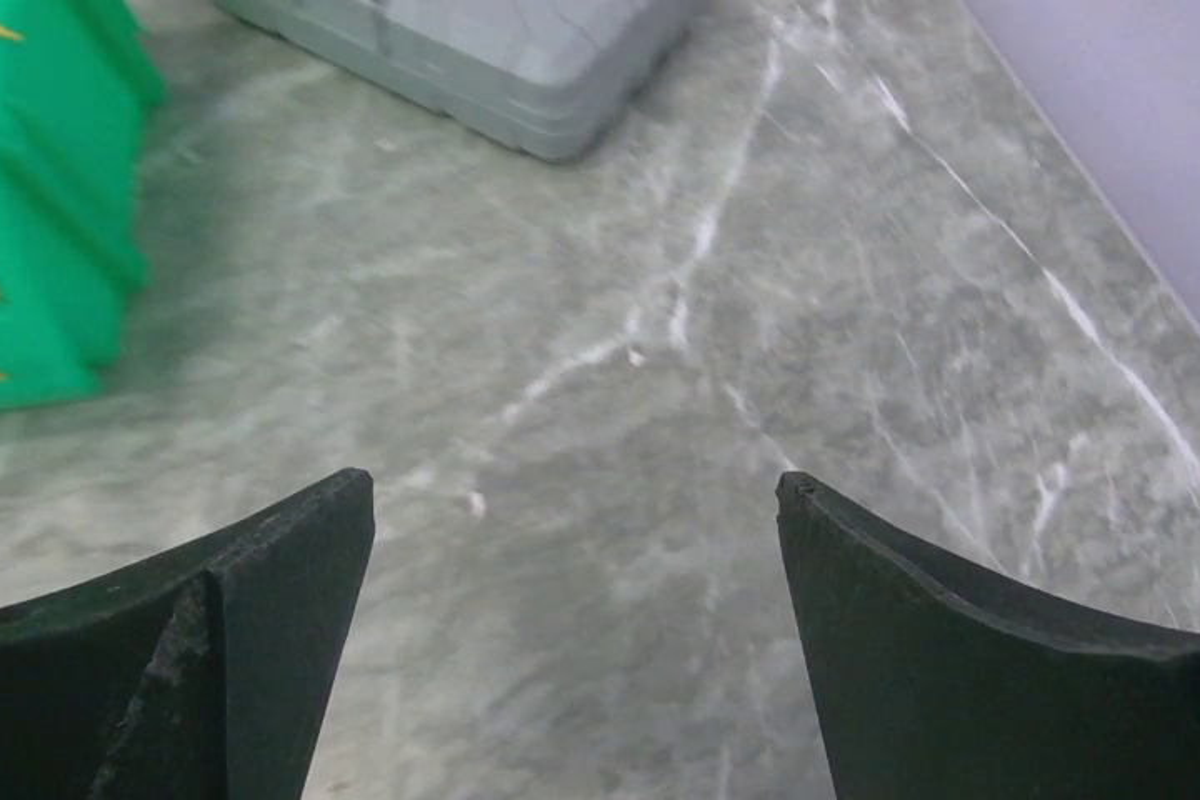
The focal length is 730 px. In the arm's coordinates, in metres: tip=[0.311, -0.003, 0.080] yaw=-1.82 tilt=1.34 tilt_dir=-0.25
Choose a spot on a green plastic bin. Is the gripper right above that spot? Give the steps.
Green plastic bin: pixel (44, 112)
Going straight down, the gripper lands at: (581, 571)
Error right in the picture: about -0.158 m
Error up in the picture: about 0.118 m
Picture right, in the arm's axes = (cos(yaw), sin(yaw)) = (cos(-1.82), sin(-1.82)) = (-0.247, -0.969)
Picture up, in the arm's axes = (-sin(yaw), cos(yaw)) = (0.969, -0.247)
Move = error right * picture right + error up * picture up = -0.158 * (-0.247, -0.969) + 0.118 * (0.969, -0.247) = (0.153, 0.124) m
New position = tip + move = (0.311, -0.003) + (0.153, 0.124) = (0.464, 0.121) m
Distance to move = sqrt(0.153^2 + 0.124^2) = 0.197 m
Lined up (within 0.02 m)? 0.197 >= 0.02, so no
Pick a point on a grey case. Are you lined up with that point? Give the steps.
Grey case: pixel (530, 67)
Going straight down, the gripper lands at: (581, 571)
Error right in the picture: about -0.019 m
Error up in the picture: about 0.158 m
Picture right, in the arm's axes = (cos(yaw), sin(yaw)) = (cos(-1.82), sin(-1.82)) = (-0.247, -0.969)
Picture up, in the arm's axes = (-sin(yaw), cos(yaw)) = (0.969, -0.247)
Move = error right * picture right + error up * picture up = -0.019 * (-0.247, -0.969) + 0.158 * (0.969, -0.247) = (0.158, -0.021) m
New position = tip + move = (0.311, -0.003) + (0.158, -0.021) = (0.469, -0.024) m
Distance to move = sqrt(0.158^2 + (-0.021)^2) = 0.159 m
Lined up (within 0.02 m)? 0.159 >= 0.02, so no
